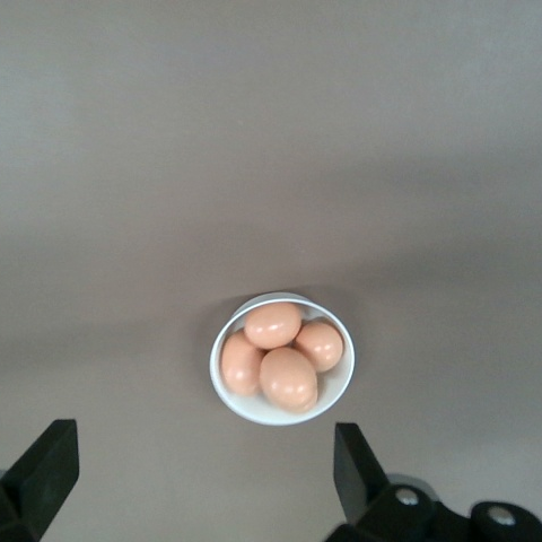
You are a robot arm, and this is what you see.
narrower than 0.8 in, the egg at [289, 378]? no
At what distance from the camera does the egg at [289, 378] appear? roughly 32.8 cm
